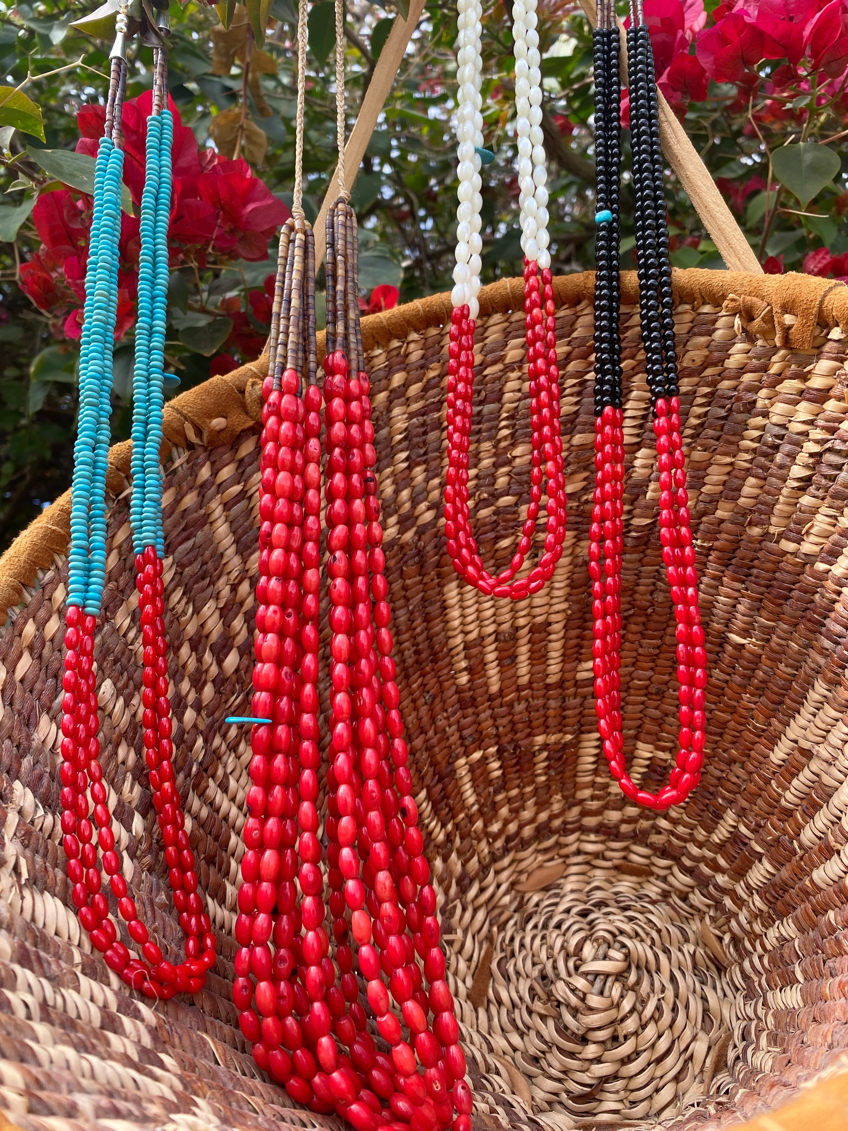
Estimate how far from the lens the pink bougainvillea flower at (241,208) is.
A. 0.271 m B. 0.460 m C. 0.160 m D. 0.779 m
B
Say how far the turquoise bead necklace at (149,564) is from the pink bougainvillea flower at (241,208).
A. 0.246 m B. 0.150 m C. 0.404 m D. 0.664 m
B
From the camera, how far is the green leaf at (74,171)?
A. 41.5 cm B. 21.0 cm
A
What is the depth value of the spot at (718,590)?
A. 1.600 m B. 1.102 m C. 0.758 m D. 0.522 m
D
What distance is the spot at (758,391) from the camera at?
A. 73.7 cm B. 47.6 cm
B
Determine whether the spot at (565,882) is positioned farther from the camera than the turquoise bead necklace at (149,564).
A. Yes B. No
A
